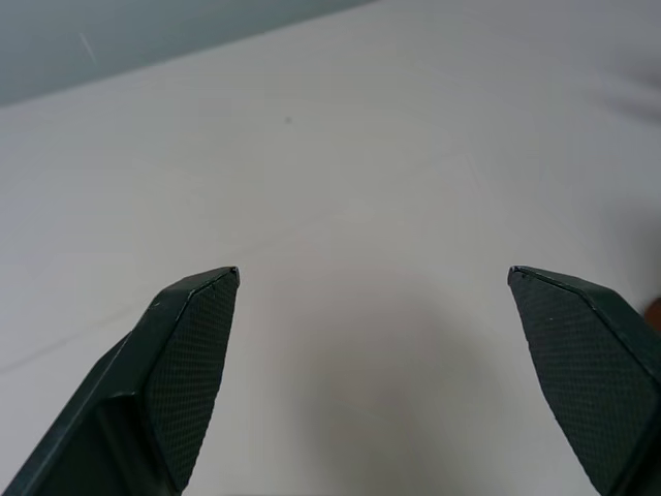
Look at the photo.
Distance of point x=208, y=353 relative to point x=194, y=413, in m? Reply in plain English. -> A straight line from point x=194, y=413 to point x=208, y=353 would be 0.012 m long.
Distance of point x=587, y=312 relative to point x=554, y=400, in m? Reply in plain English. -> A straight line from point x=554, y=400 to point x=587, y=312 would be 0.022 m long.
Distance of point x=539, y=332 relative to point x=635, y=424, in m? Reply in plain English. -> A straight line from point x=635, y=424 to point x=539, y=332 would be 0.029 m long.
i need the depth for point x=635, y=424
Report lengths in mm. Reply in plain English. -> The camera is separated from point x=635, y=424 by 61 mm.
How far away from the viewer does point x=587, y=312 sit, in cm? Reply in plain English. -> Along the camera's viewing axis, point x=587, y=312 is 7.2 cm out.
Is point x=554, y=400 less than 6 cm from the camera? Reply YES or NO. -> NO
